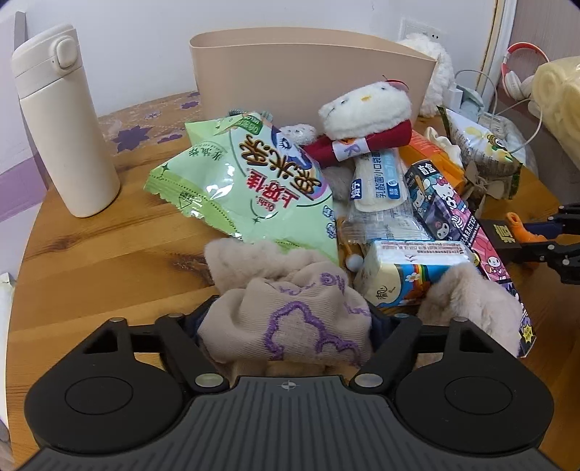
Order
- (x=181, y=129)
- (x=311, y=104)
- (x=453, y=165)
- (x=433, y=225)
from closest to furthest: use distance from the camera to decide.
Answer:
1. (x=433, y=225)
2. (x=453, y=165)
3. (x=311, y=104)
4. (x=181, y=129)

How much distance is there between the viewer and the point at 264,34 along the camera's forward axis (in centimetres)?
33.5

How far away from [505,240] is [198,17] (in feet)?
1.80

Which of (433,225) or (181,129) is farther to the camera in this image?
(181,129)

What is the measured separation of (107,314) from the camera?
0.15m

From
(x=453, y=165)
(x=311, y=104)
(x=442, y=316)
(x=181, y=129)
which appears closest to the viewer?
(x=442, y=316)

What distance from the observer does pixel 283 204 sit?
152mm

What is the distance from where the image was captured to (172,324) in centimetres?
8.9

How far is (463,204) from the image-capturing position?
0.17 metres

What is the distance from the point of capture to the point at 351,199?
180 millimetres

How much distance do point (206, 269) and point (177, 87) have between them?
0.43m

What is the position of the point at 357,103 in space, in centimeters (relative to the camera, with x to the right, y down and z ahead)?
(4.6, -9.0, 16.3)

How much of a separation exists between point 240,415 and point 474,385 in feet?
0.19

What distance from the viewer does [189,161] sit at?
0.14 metres

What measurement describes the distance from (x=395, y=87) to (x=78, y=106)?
0.24 meters

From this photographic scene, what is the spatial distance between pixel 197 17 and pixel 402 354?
54.0cm

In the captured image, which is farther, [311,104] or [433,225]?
[311,104]

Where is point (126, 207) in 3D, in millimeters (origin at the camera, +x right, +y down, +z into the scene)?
(-153, -26, 219)

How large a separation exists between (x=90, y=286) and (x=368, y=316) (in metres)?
0.19

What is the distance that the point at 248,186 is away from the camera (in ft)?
0.48

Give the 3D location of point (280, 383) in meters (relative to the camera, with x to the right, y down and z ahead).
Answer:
(-0.002, 0.037, 0.060)

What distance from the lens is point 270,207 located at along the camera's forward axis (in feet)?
0.49

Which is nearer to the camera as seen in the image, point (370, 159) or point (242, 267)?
point (242, 267)
